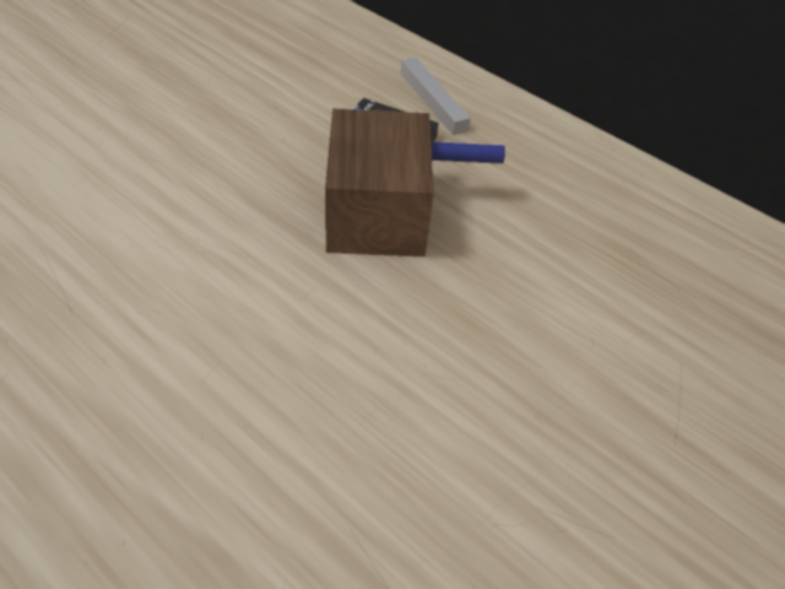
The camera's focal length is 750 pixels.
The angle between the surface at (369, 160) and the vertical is 90°.
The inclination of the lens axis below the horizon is 49°.
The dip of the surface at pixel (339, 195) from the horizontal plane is 89°.
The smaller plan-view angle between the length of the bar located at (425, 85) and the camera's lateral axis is 64°.
